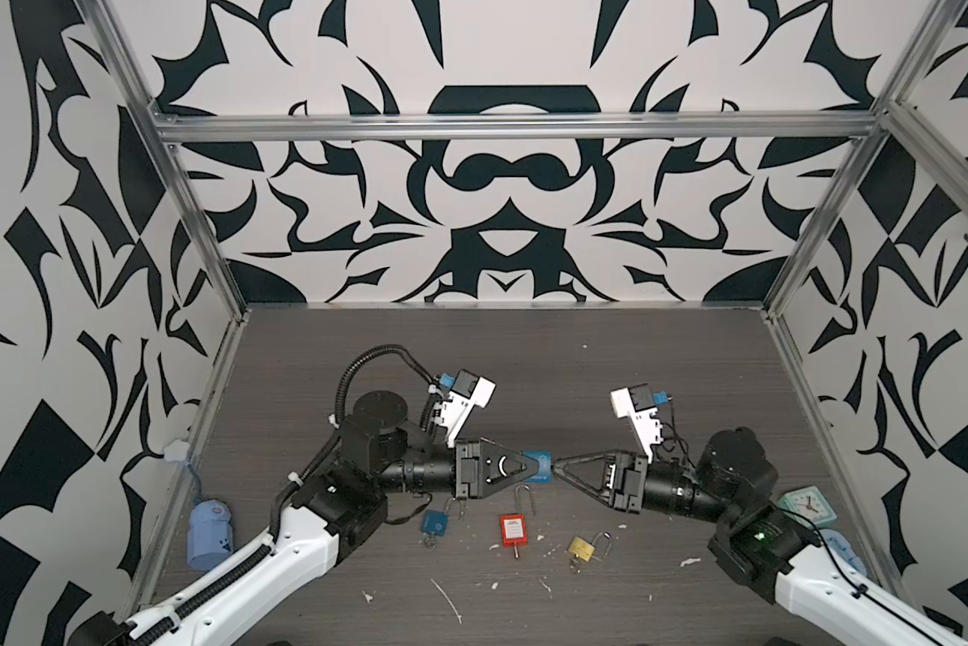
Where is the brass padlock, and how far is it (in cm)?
(584, 549), 89.9 cm
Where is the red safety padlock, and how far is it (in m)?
(513, 529), 0.898 m
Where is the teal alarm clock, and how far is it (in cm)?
(810, 503), 93.0 cm
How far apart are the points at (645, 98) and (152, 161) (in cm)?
84.9
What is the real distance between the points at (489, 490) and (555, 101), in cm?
66.3
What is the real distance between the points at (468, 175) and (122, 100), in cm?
56.9
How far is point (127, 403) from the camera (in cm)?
91.5
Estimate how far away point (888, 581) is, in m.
0.916
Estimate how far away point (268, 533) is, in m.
0.529
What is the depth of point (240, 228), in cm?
112.8
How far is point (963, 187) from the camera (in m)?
0.769
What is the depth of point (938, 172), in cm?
80.9
